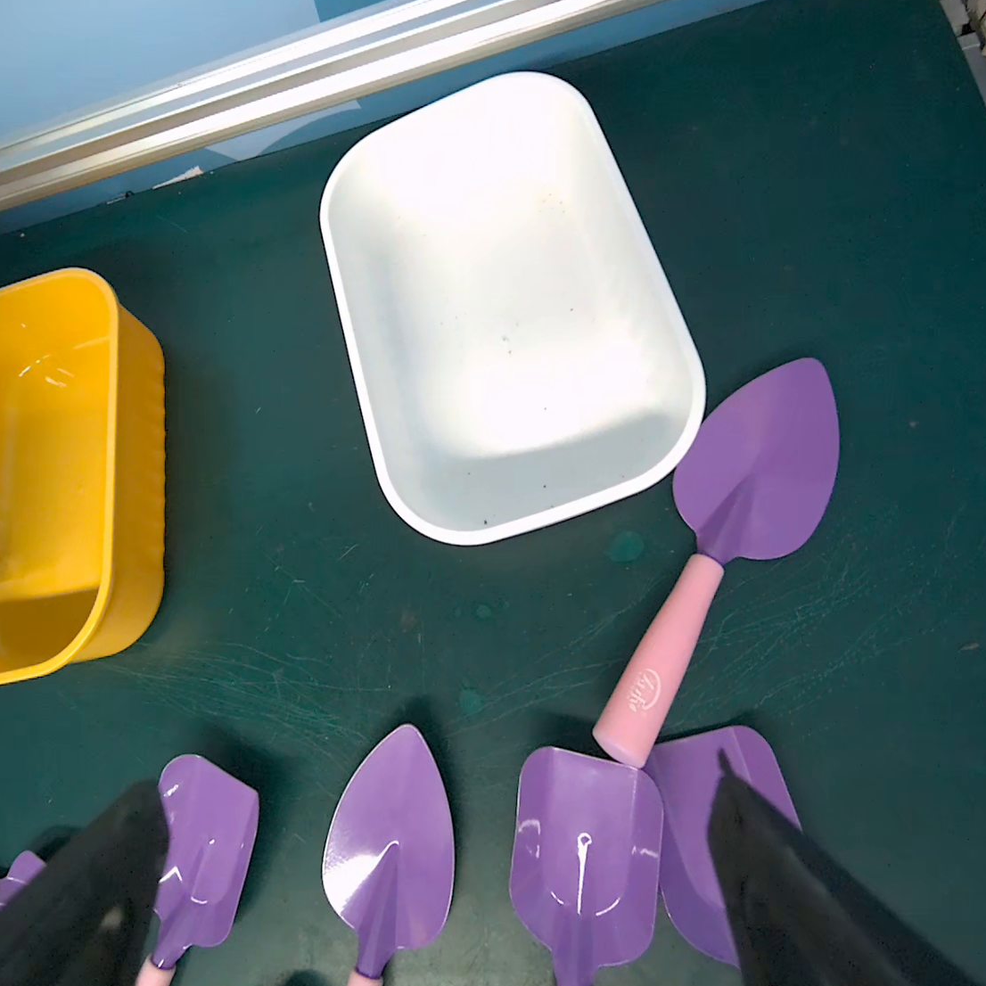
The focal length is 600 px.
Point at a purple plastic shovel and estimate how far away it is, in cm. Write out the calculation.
Pixel: (757, 472)
Endpoints: (603, 748), (822, 366)
Apparent size = √((822 − 603)² + (748 − 366)²) = 440 px
True size ≈ 21.5 cm
Depth = focal length × true size ÷ apparent size = 600 × 21.5 ÷ 440 = 29.3 cm
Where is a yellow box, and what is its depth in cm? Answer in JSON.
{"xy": [31, 479], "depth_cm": 44.1}
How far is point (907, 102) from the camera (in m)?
0.351
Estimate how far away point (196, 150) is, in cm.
44.6
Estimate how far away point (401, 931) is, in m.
0.310
